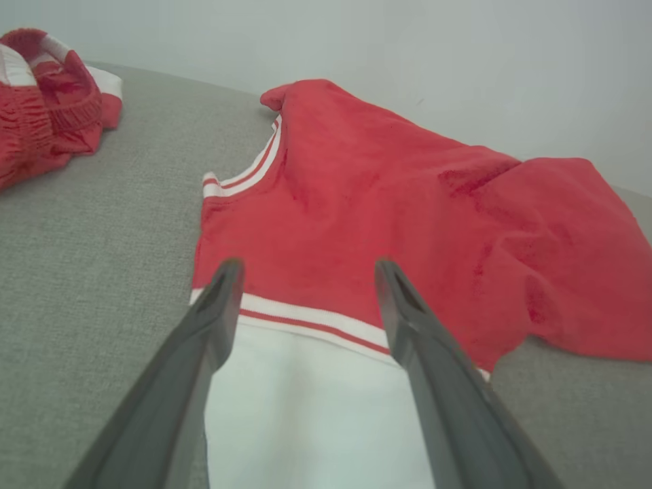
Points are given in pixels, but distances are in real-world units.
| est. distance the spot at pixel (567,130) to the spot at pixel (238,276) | 81.3 centimeters |
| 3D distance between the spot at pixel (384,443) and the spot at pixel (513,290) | 13.0 centimeters |
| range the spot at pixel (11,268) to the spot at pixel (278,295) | 13.9 centimeters |
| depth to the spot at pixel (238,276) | 9.7 centimeters |
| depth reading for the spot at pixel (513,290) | 21.5 centimeters |
